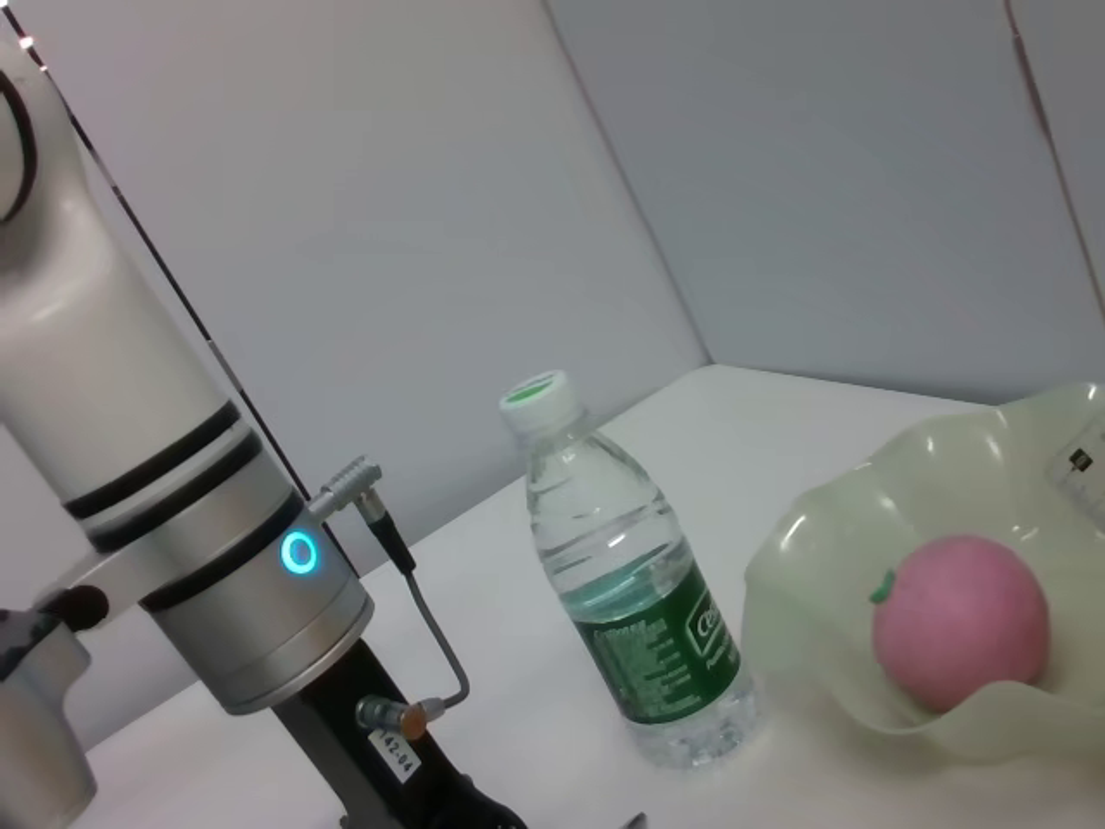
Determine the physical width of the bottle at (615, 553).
5.7 centimetres
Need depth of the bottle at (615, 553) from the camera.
42.1 centimetres
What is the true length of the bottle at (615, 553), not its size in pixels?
18.1 centimetres
